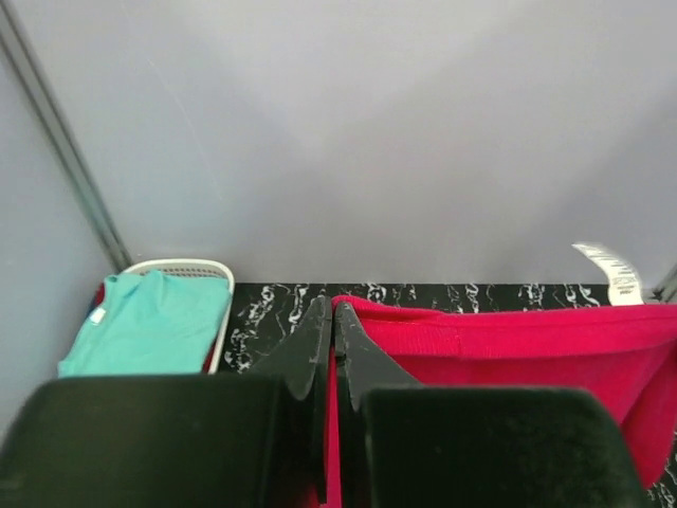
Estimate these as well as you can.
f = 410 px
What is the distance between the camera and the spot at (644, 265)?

89.1 centimeters

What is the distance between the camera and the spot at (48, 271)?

65.3 centimeters

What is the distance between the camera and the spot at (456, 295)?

90.4 centimeters

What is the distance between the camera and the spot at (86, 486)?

2.9 centimeters

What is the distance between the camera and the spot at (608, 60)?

59.2 centimeters

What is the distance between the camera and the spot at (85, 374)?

62.7 centimeters

